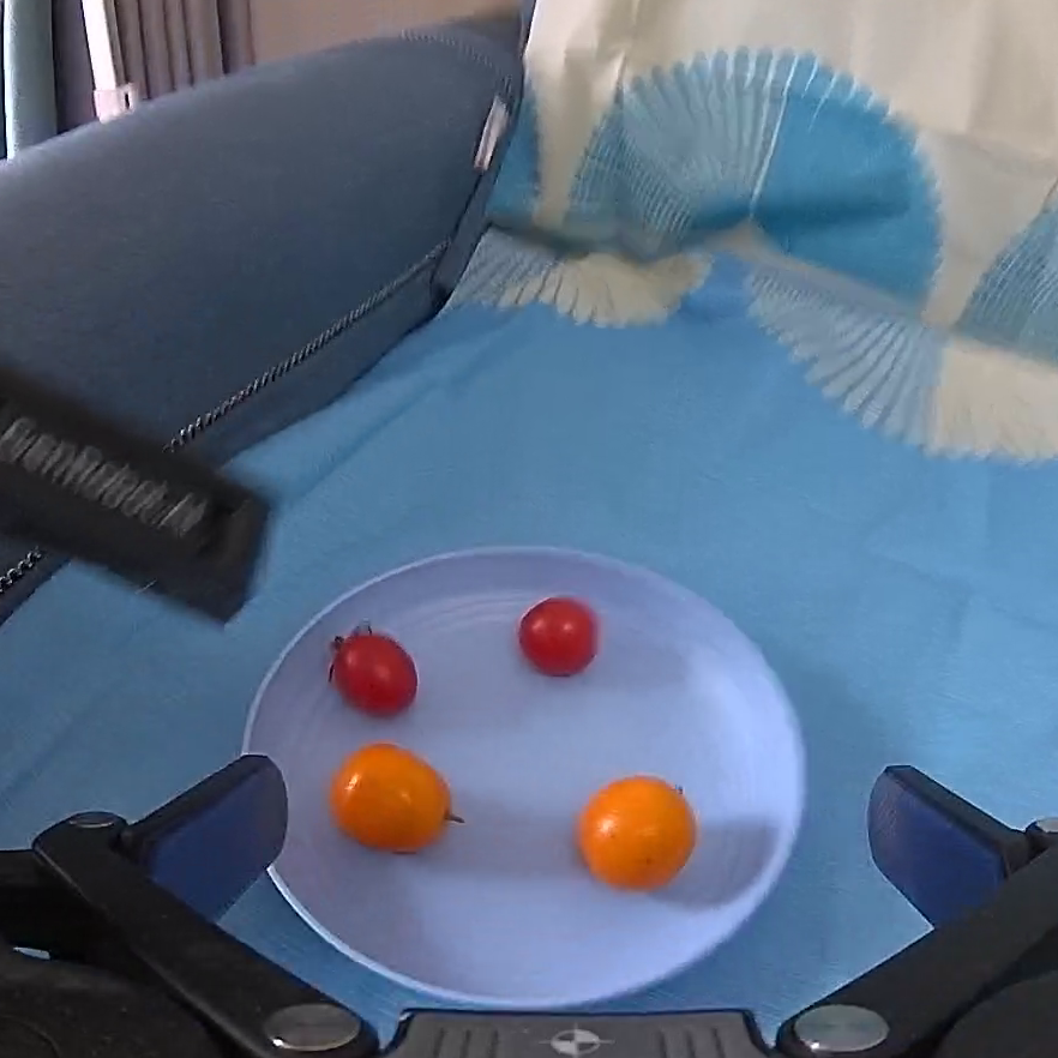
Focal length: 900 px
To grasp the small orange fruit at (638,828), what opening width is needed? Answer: 3.7 cm
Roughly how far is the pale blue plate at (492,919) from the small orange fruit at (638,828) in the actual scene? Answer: 6.0 cm
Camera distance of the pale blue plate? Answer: 27.6 cm
